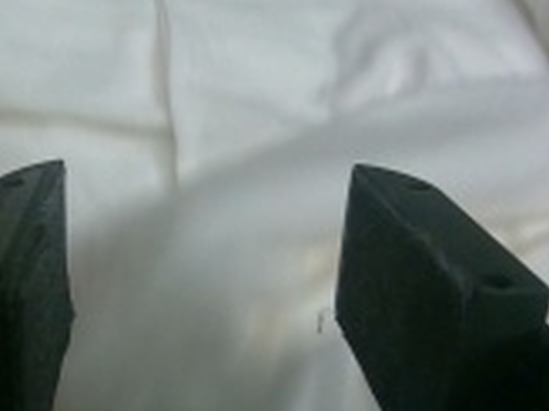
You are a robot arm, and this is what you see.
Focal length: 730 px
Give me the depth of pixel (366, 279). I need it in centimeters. I'd say 10.2 centimeters.
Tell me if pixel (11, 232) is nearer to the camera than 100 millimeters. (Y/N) Y
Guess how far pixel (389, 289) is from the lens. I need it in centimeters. Depth: 9.5 centimeters.
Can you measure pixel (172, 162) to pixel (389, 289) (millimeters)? Somewhere around 151 millimeters.
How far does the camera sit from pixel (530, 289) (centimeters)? Close to 7.9 centimeters.
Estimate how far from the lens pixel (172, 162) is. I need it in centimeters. The camera is 23.7 centimeters from pixel (172, 162).
